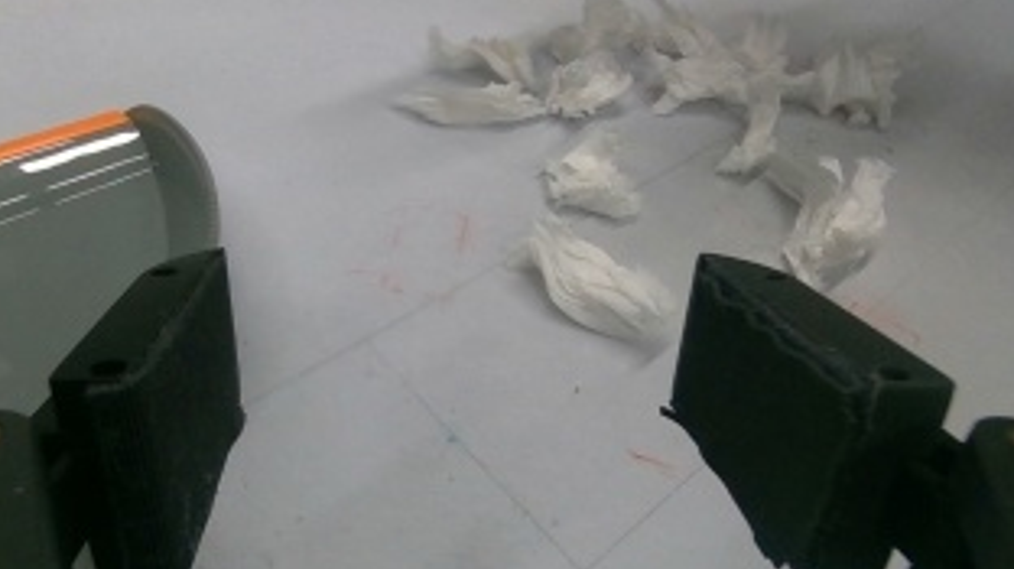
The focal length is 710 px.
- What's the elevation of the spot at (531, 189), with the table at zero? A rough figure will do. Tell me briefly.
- Relative to the table, the height of the spot at (531, 189) is 0 cm.
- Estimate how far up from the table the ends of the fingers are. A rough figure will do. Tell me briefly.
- To bring its tips level with the table, the hand must descend 9 cm.
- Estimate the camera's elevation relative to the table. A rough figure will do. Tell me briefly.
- The camera is 17 cm above the table.
